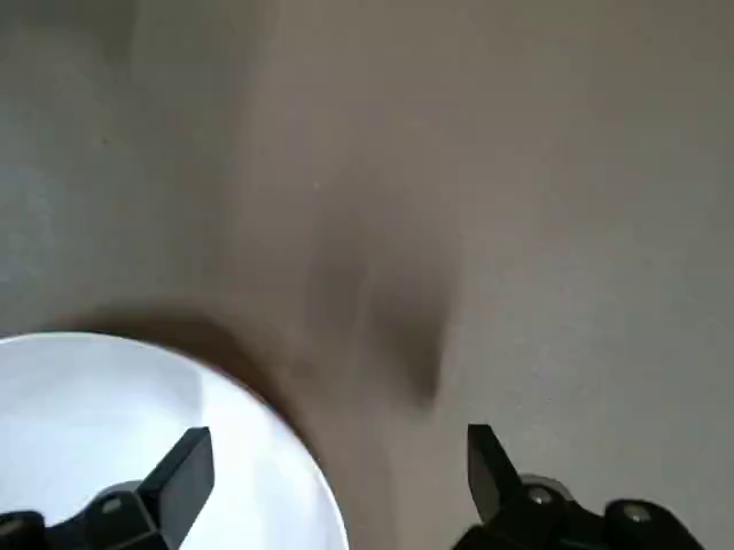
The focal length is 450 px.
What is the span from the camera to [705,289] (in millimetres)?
161

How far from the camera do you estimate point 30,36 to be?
141 millimetres

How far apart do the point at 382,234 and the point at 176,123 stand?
3.09 inches

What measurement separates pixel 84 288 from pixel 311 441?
100 millimetres

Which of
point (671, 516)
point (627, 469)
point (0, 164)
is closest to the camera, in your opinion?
point (671, 516)

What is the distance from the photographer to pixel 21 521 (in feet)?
0.308

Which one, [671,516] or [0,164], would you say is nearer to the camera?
[671,516]

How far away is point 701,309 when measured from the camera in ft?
0.532

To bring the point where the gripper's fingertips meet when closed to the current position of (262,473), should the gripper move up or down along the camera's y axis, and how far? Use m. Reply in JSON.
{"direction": "down", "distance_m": 0.020}

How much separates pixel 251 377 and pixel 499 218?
0.106 metres

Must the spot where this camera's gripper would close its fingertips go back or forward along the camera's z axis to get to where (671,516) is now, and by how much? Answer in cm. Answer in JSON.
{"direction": "back", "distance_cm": 6.6}

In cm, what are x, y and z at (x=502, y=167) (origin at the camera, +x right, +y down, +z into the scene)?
(4.6, -3.7, 15.2)

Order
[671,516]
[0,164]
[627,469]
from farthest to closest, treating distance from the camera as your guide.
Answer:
1. [627,469]
2. [0,164]
3. [671,516]

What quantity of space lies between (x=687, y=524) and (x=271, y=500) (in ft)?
0.548

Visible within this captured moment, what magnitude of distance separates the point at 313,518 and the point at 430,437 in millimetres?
54

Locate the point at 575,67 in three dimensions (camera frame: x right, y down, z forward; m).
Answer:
(0.069, -0.070, 0.146)

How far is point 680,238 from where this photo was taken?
0.157 m

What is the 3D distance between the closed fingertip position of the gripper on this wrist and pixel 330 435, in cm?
1.6

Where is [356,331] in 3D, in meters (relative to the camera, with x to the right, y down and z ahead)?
(-0.004, 0.020, 0.161)

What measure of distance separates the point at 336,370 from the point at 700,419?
0.465 ft

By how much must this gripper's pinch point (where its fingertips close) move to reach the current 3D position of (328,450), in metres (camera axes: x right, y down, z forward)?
(-0.007, 0.012, 0.014)

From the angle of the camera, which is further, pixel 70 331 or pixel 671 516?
pixel 70 331

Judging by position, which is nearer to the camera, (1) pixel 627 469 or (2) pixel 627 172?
(2) pixel 627 172

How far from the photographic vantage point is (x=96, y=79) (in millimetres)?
144

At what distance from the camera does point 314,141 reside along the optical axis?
0.489 feet

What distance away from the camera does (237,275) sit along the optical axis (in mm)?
157

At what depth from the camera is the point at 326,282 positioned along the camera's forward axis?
15.8 centimetres
